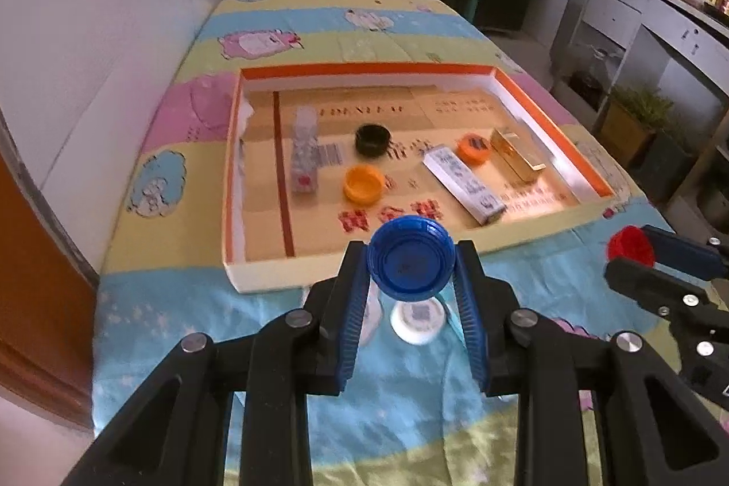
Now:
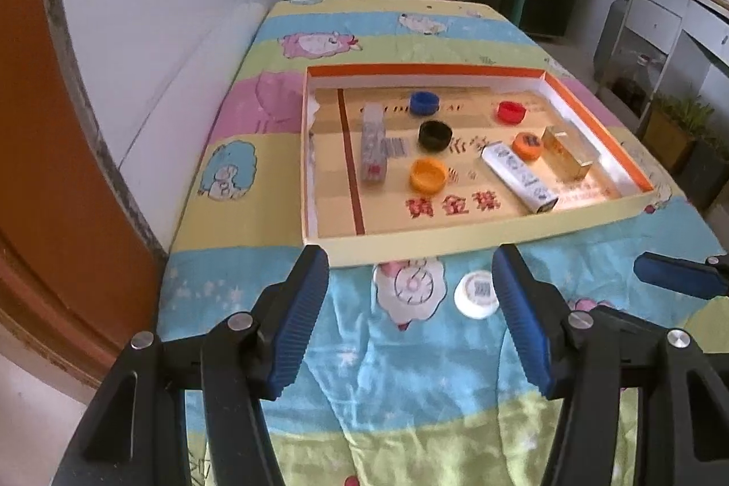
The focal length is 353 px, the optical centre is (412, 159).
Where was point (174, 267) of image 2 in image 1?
[104, 291]
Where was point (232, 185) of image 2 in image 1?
[160, 200]
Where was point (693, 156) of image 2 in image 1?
[652, 149]
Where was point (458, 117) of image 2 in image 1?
[399, 119]
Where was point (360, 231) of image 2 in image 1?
[289, 248]
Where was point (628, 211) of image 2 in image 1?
[584, 217]
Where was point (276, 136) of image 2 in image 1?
[206, 145]
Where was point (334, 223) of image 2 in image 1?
[262, 240]
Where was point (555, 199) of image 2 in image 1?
[503, 208]
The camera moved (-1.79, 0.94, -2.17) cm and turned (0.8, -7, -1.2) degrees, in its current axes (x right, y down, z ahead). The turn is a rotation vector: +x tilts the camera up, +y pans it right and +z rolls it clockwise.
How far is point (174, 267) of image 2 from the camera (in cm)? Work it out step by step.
Same point in image 1: (104, 291)
Lens distortion: too large to triangulate
Depth by eye ~ 19.6 cm
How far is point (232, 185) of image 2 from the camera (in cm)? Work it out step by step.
Same point in image 1: (160, 200)
Lens distortion: too large to triangulate
Depth by eye ~ 26.1 cm
